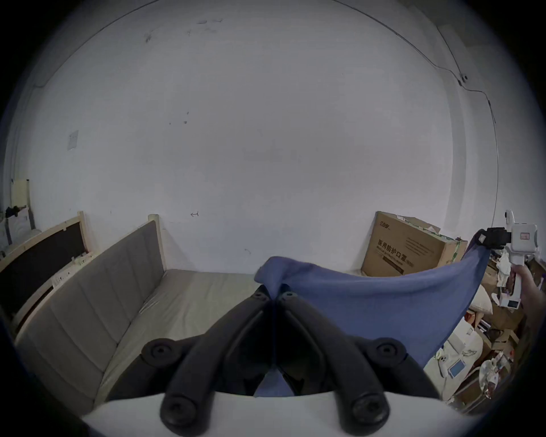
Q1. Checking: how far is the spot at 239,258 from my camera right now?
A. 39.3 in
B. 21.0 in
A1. A

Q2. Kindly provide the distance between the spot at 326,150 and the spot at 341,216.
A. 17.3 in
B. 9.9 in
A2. A

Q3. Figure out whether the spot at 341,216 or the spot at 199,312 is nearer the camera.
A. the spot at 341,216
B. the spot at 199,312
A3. B

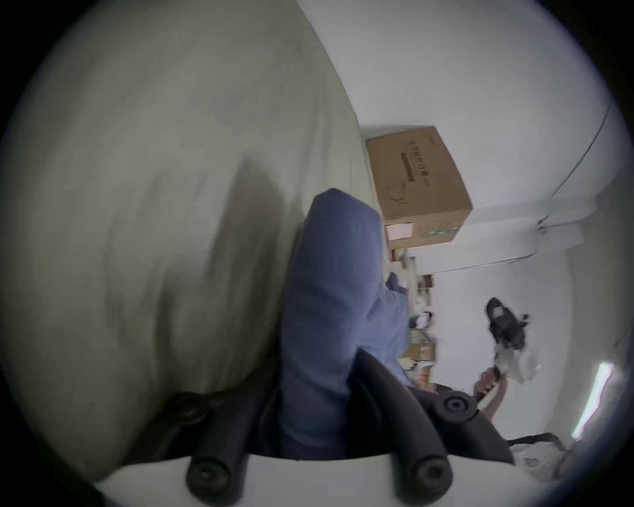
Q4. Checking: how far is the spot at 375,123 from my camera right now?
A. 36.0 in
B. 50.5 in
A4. A

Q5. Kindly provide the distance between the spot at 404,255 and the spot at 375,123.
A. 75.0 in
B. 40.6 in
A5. B

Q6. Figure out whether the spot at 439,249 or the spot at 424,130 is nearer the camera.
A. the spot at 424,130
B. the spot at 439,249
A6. A

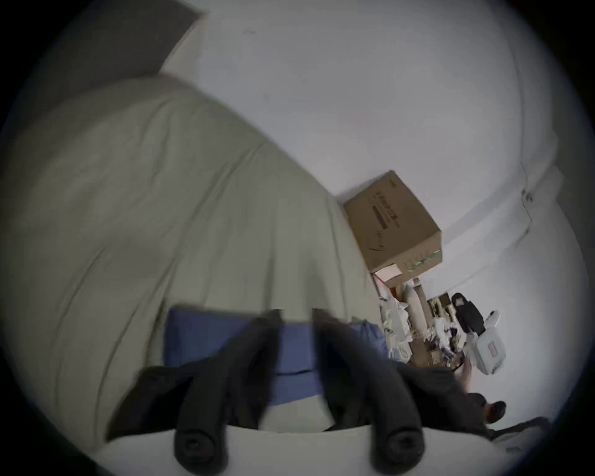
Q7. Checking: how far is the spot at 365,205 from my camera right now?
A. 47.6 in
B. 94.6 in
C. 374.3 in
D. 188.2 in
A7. A

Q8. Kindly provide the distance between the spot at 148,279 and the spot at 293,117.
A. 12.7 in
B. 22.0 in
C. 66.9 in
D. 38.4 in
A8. D

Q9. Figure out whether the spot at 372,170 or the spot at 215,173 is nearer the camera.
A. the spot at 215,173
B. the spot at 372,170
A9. A

